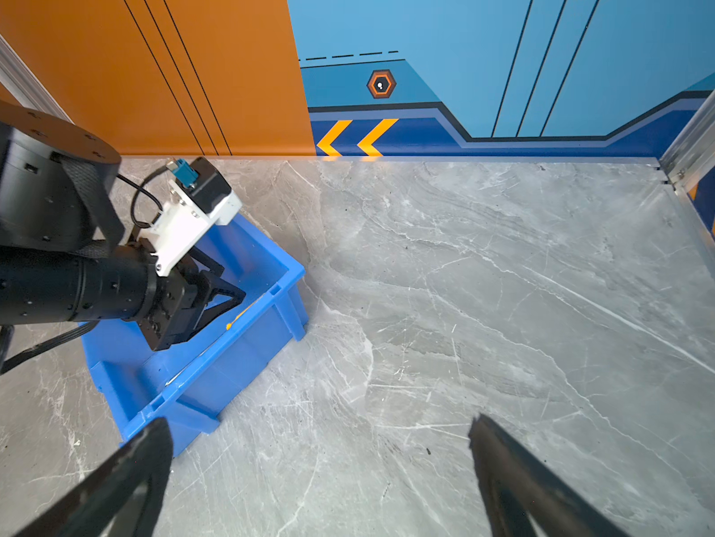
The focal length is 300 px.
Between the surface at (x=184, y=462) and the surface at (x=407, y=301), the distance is 310 millimetres.
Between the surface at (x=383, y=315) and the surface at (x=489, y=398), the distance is 138 millimetres.
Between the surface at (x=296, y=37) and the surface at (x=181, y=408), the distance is 500 millimetres.
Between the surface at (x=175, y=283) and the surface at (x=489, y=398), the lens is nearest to the surface at (x=175, y=283).
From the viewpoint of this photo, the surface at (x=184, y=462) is 315 millimetres away.
